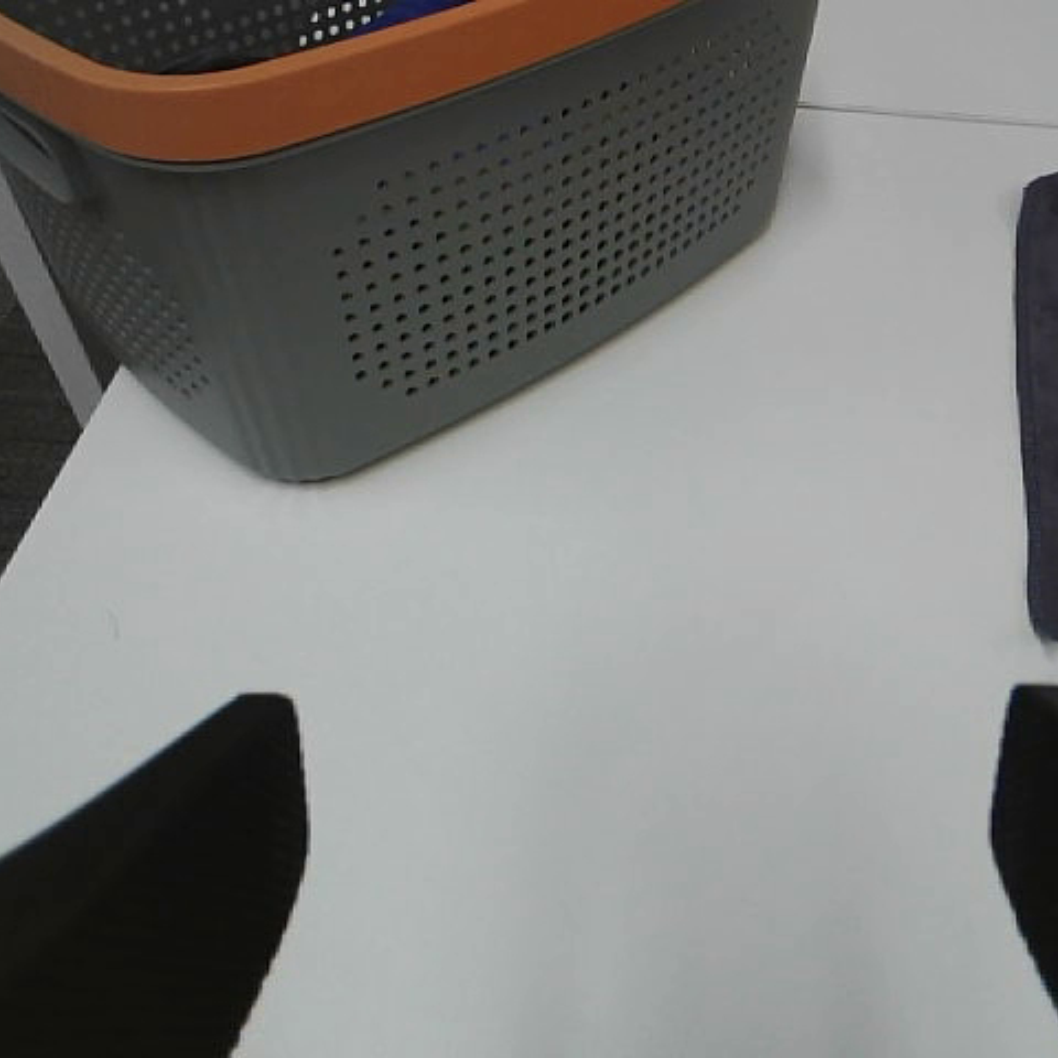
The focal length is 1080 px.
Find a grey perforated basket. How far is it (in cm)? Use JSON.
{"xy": [327, 298], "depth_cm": 40.0}
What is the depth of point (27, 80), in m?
0.335
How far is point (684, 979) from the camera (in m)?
0.345
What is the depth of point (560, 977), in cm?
34.4
